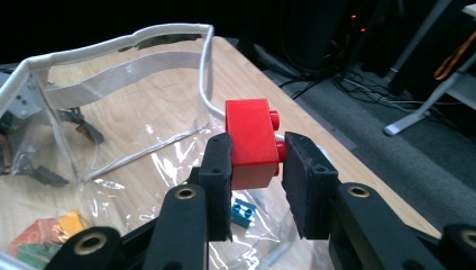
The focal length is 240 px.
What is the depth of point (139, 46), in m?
0.251
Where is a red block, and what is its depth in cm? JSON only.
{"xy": [258, 153], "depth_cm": 10.1}
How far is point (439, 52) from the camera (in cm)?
159.7
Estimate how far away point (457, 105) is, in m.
1.654
